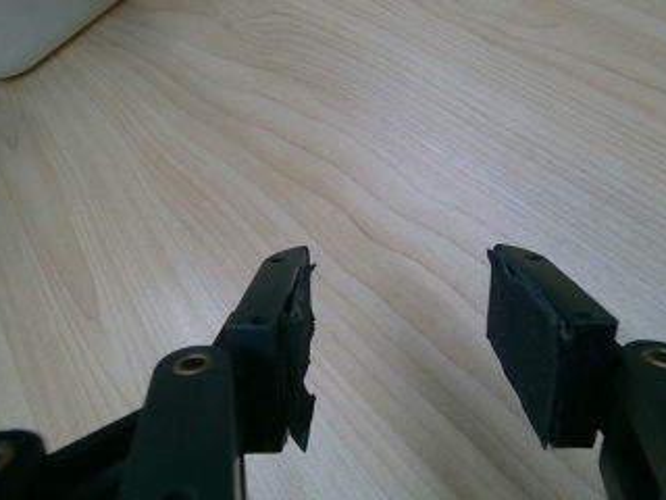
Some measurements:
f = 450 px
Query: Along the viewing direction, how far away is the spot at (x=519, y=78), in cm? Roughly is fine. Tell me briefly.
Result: The z-distance from the camera to the spot at (x=519, y=78) is 19 centimeters.
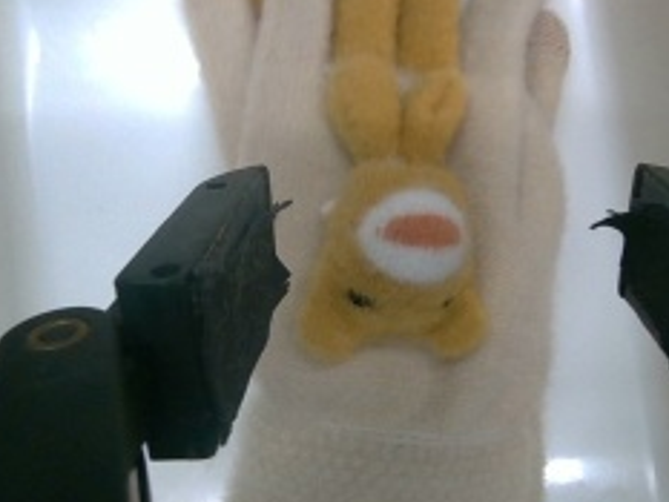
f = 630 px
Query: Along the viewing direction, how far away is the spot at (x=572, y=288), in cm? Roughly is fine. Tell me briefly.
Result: The z-distance from the camera to the spot at (x=572, y=288) is 19 centimeters.
